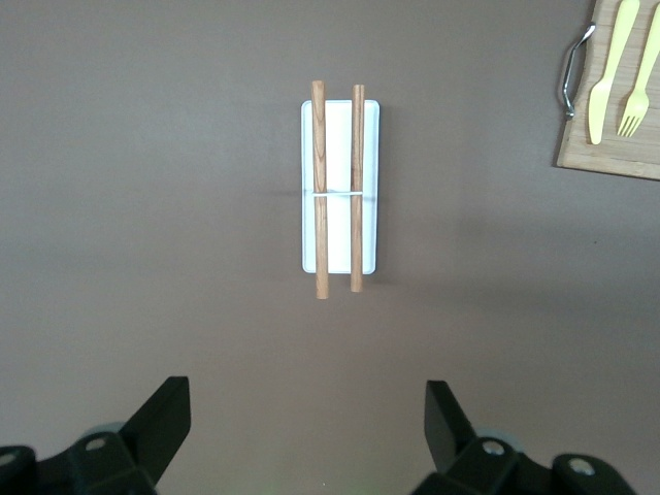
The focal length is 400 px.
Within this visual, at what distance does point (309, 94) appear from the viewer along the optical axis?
0.55 meters

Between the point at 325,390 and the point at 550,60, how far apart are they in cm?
56.6

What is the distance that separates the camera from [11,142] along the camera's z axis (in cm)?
58.5

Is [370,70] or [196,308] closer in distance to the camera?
[370,70]

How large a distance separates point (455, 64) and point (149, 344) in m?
0.61

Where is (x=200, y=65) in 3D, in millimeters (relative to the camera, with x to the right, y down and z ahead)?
(-183, -258, 549)

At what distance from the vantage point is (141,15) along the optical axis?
54.1cm

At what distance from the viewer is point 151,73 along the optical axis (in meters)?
0.56

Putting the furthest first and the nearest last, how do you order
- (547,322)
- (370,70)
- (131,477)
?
(547,322)
(370,70)
(131,477)

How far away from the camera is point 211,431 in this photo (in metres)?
0.66

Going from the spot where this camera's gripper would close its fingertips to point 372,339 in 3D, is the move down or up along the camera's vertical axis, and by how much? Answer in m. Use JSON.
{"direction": "down", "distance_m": 0.071}

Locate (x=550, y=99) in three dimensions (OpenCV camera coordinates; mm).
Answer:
(289, -203, 529)

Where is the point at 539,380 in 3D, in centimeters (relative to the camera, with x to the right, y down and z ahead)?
(31.4, 19.5, 60.2)

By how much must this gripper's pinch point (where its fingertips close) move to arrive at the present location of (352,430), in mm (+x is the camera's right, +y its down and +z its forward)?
(41, 224, 474)

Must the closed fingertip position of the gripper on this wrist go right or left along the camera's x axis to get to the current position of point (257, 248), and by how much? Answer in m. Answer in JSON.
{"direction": "left", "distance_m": 0.102}

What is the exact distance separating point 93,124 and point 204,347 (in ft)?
1.21

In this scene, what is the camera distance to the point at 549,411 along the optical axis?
611 millimetres

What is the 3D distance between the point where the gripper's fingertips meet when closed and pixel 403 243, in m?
0.43

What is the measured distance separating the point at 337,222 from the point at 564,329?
1.215 feet

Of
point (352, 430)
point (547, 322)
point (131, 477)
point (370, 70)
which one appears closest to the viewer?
point (131, 477)

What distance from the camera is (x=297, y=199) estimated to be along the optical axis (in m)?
0.57

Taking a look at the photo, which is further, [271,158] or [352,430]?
[352,430]

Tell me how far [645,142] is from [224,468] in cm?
79.6

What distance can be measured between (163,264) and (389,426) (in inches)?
17.08

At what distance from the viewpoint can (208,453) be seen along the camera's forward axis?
0.66 m

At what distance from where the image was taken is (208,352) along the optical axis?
2.063 ft

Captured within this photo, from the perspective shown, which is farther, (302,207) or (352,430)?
(352,430)
